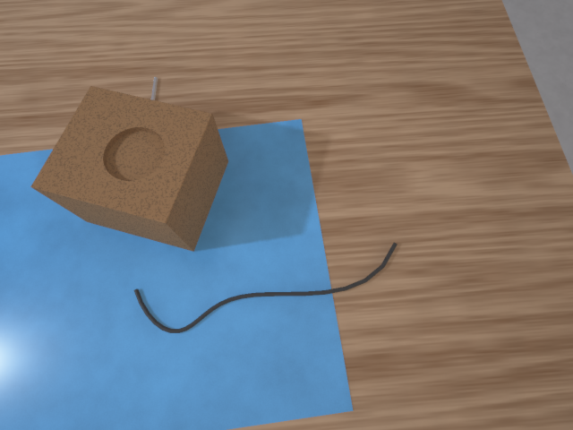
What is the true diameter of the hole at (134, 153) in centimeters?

approx. 5 cm

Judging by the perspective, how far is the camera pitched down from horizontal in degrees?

approx. 69 degrees

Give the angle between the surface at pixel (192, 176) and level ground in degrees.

approx. 90 degrees

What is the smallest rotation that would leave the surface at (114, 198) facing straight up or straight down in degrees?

approx. 0 degrees

